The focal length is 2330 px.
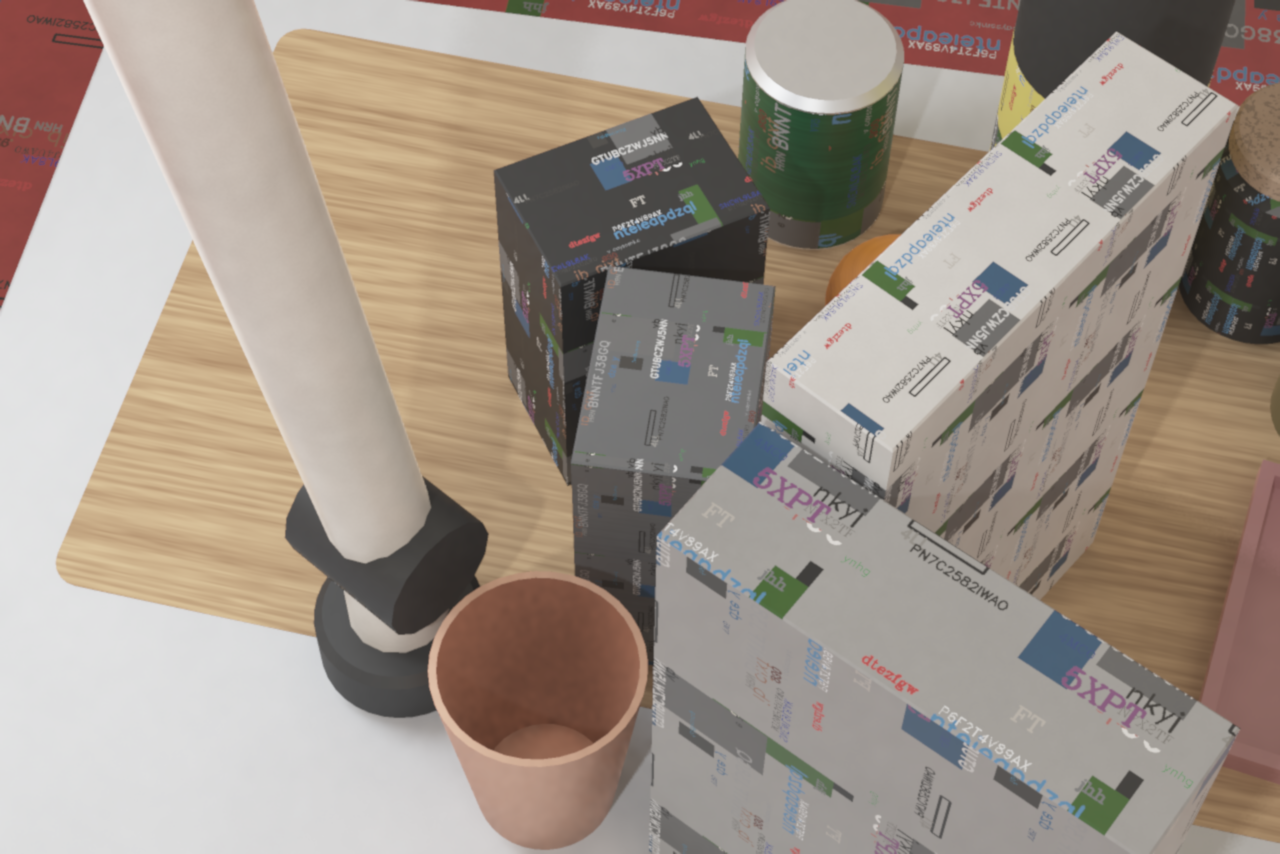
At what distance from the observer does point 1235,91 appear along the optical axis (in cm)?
212.2

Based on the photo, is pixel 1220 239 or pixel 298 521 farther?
pixel 1220 239

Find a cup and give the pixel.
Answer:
(540, 702)

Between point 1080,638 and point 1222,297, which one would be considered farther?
point 1222,297

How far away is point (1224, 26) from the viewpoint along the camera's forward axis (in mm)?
972

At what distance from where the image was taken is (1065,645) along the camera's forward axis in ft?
2.361

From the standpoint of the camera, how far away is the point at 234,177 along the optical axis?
0.683 meters

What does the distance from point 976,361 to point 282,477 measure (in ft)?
1.410

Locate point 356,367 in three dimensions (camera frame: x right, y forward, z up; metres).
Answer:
(-0.098, 0.802, 0.021)

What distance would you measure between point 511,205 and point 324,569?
17.1 cm

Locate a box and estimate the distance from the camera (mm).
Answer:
(1016, 321), 758 mm

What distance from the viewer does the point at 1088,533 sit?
1041 mm

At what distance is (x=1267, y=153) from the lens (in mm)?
1033

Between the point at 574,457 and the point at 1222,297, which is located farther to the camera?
the point at 1222,297

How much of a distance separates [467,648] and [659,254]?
0.180 m

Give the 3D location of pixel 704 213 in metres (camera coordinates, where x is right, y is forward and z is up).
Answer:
(0.027, 0.967, 0.089)

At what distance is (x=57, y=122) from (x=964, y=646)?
1.546m

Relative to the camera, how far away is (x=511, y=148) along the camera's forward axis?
46.75 inches

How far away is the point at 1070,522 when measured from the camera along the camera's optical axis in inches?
39.27
